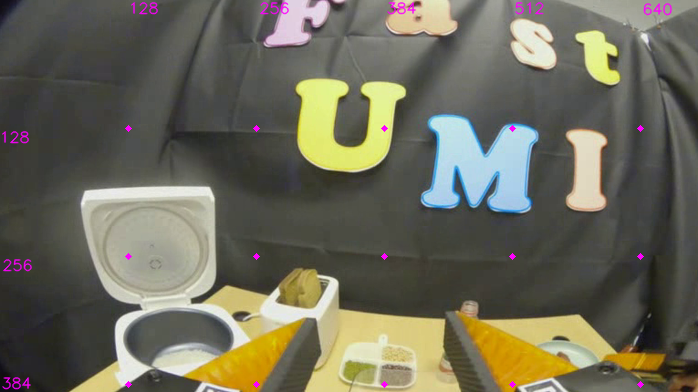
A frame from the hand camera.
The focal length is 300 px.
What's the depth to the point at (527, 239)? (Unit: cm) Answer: 80.1 centimeters
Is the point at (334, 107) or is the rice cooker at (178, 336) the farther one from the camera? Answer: The point at (334, 107)
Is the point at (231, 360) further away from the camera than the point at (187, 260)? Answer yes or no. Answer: No
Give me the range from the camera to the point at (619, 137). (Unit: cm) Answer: 66.6 centimeters
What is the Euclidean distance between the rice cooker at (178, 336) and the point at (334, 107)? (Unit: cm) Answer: 85.9 centimeters
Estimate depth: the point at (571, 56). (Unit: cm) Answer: 69.8 centimeters
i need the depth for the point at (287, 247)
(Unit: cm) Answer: 96.4 centimeters
